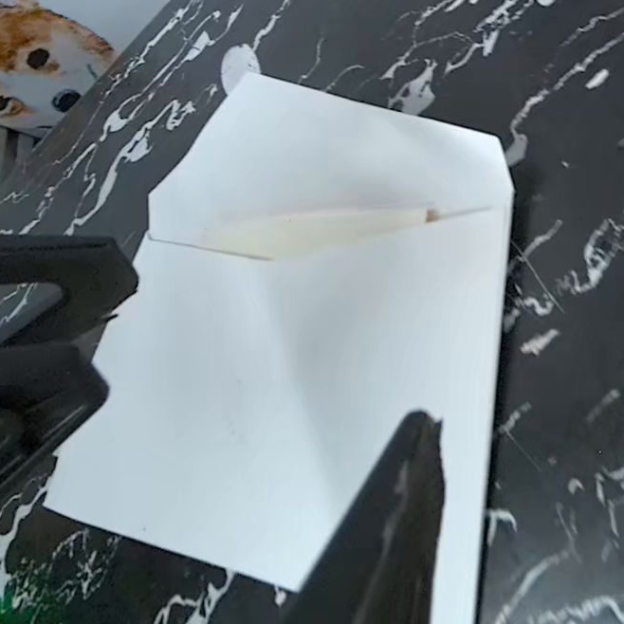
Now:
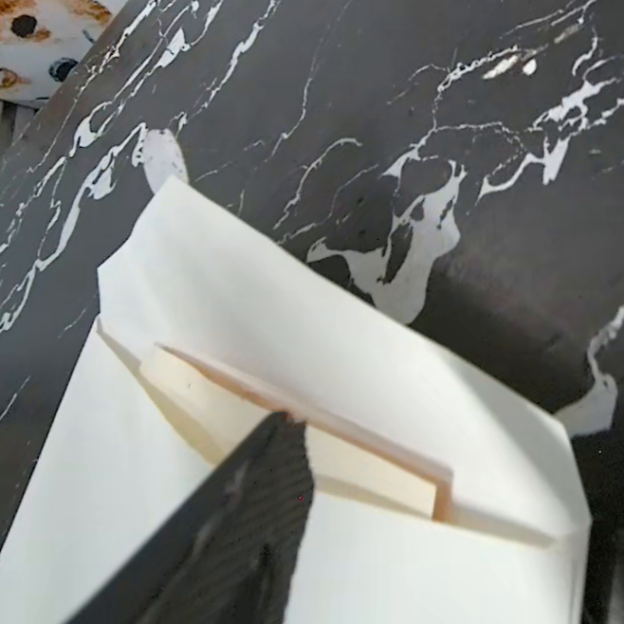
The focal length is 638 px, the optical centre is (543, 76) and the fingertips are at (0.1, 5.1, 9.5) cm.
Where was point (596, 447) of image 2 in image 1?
[517, 167]
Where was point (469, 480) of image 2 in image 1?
[445, 200]
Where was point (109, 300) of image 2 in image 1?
[157, 217]
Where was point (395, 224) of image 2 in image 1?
[391, 102]
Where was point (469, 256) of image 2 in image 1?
[440, 104]
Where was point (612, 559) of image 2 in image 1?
[527, 212]
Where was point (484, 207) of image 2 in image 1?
[448, 77]
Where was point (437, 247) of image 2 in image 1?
[420, 105]
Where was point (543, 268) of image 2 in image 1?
[484, 97]
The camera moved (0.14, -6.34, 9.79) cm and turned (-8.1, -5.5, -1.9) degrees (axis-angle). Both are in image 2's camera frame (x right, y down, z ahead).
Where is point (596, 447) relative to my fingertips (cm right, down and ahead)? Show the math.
Match in image 1: (517, 167)
Lens distortion: small
With the camera's turn undone = (517, 167) rotated by (8.1, 5.5, 1.9) degrees = (577, 76)
Parallax in y = 76 - 447 = -371 px
Pixels from centre = 76 - 76 = 0 px
Depth = (focal length * move down - pixels from centre * move ahead) / parallax = (638 * (-6.34) - 0 * 9.79) / (-371) = (-4044.92 - 0) / (-371) = -4044.92 / (-371) = 10.9 cm
Right of the camera ≈ 0.9 cm
Down from the camera ≈ 5.9 cm
Offset = (right, down, depth) - fingertips = (0.9, 5.9, 10.9) - (0.1, 5.1, 9.5) = (0.8, 0.8, 1.4) cm
Between the fingers? maybe
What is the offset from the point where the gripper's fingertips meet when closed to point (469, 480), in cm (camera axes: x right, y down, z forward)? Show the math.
Match in image 1: (445, 200)
Lens distortion: small
With the camera's turn undone = (445, 200) rotated by (8.1, 5.5, 1.9) degrees = (506, 105)
Parallax in y = 105 - 480 = -375 px
Pixels from centre = 105 - 76 = 29 px
Depth = (focal length * move down - pixels from centre * move ahead) / parallax = (638 * (-6.34) - 29 * 9.79) / (-375) = (-4044.92 - 283.91) / (-375) = -4328.83 / (-375) = 11.5 cm
Right of the camera ≈ -1.3 cm
Down from the camera ≈ 6.8 cm
Offset = (right, down, depth) - fingertips = (-1.3, 6.8, 11.5) - (0.1, 5.1, 9.5) = (-1.4, 1.7, 2.0) cm
Between the fingers? no
